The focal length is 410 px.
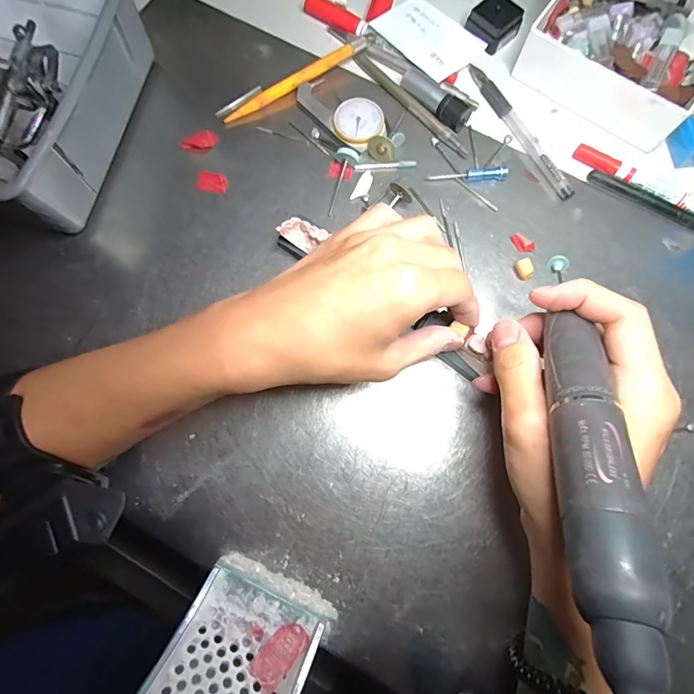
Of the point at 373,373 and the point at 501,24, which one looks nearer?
the point at 373,373

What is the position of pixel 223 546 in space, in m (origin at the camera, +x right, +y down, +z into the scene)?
(-0.077, 0.124, 0.254)

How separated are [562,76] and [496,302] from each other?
0.620ft

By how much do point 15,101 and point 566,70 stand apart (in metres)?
0.379

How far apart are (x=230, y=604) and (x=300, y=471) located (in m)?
0.084

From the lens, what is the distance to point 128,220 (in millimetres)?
306

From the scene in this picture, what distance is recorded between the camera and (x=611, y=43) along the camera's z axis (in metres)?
0.303

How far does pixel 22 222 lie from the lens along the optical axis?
29.9 cm

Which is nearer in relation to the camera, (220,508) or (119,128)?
(220,508)

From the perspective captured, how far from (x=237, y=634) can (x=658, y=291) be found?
0.348 m

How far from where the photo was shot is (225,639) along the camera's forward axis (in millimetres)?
226

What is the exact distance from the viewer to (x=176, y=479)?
0.859ft

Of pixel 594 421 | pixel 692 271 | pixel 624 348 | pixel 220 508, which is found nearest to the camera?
pixel 594 421

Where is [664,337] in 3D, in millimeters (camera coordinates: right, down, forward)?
(215, -7, 276)

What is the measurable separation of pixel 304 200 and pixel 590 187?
0.213m

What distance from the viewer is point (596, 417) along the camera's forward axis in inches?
6.07

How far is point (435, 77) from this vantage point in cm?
31.7

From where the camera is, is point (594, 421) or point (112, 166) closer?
point (594, 421)

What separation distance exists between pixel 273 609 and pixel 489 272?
0.256 meters

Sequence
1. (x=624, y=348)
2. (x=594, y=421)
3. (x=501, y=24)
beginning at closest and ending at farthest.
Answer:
(x=594, y=421)
(x=624, y=348)
(x=501, y=24)

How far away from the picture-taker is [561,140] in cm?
31.6

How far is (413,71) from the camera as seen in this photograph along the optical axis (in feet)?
1.034

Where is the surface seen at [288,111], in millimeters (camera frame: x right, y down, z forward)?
(-46, -186, 322)
